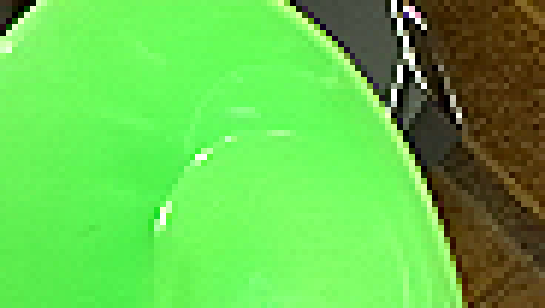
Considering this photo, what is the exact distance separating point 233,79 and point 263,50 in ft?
0.059

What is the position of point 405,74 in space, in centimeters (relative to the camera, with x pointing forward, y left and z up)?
(44.3, -11.4, 6.8)

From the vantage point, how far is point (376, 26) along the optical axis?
45.8 centimetres

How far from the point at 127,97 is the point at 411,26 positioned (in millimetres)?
338

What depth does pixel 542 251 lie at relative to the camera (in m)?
0.641

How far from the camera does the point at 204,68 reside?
18.0cm

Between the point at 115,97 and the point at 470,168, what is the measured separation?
57.5 centimetres

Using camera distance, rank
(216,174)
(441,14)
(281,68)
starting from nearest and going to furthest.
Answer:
(281,68) → (216,174) → (441,14)

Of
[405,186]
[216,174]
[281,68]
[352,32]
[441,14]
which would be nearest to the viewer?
[405,186]

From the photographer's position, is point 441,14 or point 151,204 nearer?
point 151,204

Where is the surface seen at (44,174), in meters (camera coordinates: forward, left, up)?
(0.194, 0.075, -0.007)

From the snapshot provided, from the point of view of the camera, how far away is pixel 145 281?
201 millimetres

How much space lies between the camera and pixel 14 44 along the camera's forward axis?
181 mm

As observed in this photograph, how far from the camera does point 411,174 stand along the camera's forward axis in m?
0.129

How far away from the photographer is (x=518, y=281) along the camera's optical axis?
654mm

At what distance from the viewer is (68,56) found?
0.184 meters

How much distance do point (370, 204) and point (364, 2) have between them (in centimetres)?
35.3

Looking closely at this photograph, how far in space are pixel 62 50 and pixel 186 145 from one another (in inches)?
1.95

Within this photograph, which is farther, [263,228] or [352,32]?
[352,32]

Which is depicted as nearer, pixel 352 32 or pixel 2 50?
pixel 2 50

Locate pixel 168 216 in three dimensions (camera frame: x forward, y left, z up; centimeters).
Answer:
(19.9, 3.6, -2.2)

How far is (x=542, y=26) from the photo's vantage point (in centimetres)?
62.8

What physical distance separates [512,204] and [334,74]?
590mm
